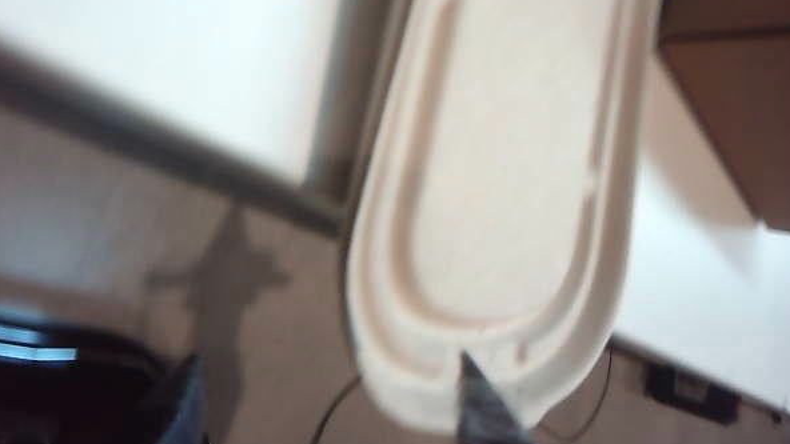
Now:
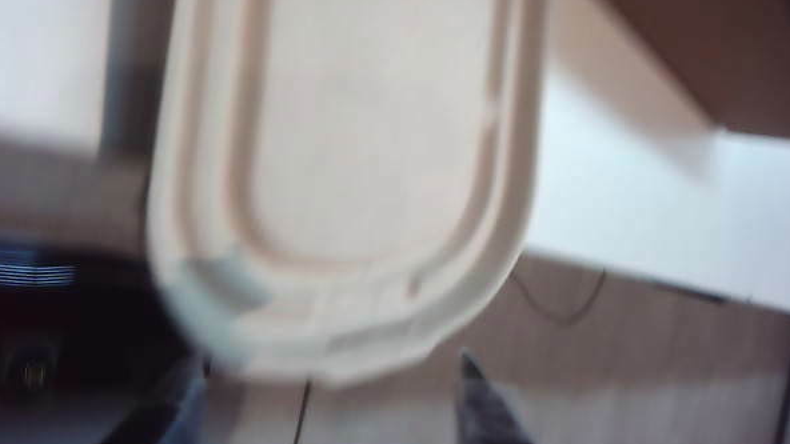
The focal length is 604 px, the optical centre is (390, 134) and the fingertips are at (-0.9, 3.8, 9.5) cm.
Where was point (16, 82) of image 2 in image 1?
[256, 114]
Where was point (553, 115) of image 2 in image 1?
[643, 192]
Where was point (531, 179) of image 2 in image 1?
[624, 253]
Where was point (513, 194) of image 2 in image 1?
[605, 268]
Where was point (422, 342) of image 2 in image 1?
[530, 410]
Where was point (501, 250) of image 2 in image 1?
[595, 324]
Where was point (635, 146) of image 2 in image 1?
[693, 234]
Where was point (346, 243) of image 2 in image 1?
[472, 301]
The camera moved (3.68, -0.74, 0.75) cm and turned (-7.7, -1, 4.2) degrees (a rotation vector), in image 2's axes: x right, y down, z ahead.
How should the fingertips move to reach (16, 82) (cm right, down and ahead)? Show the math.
Same point in image 1: (256, 114)
Lens distortion: small
Without the rotation = (256, 114) rotated by (7.7, 1, -4.2) degrees = (261, 42)
Disparity in x = 261 - 16 = 245 px
Pixels from centre = 261 - 390 = -129 px
Depth = (focal length * move right - pixels from centre * move ahead) / disparity = (604 * 3.68 - (-129) * 0.75) / 245 = (2222.72 - (-96.75)) / 245 = 2319.47 / 245 = 9.5 cm
Right of the camera = (x - centre x) * depth / focal length = (16 - 390) * 9.5 / 604 = -5.9 cm
Down from the camera = (y - centre y) * depth / focal length = (82 - 134) * 9.5 / 604 = -0.8 cm
From the fingertips = (right, down, depth) - fingertips = (-5.9, -0.8, 9.5) - (-0.9, 3.8, 9.5) = (-5.0, -4.6, 0.0) cm
Between the fingers? no
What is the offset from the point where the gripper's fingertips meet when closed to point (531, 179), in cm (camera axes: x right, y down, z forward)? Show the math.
Same point in image 1: (624, 253)
Lens distortion: small
Without the rotation = (624, 253) rotated by (7.7, 1, -4.2) degrees = (638, 153)
Disparity in x = 638 - 531 = 107 px
Pixels from centre = 638 - 390 = 248 px
Depth = (focal length * move right - pixels from centre * move ahead) / disparity = (604 * 3.68 - 248 * 0.75) / 107 = (2222.72 - 186) / 107 = 2036.72 / 107 = 19.0 cm
Right of the camera = (x - centre x) * depth / focal length = (531 - 390) * 19.0 / 604 = 4.4 cm
Down from the camera = (y - centre y) * depth / focal length = (179 - 134) * 19.0 / 604 = 1.4 cm
From the fingertips = (right, down, depth) - fingertips = (4.4, 1.4, 19.0) - (-0.9, 3.8, 9.5) = (5.3, -2.4, 9.5) cm
Between the fingers? no
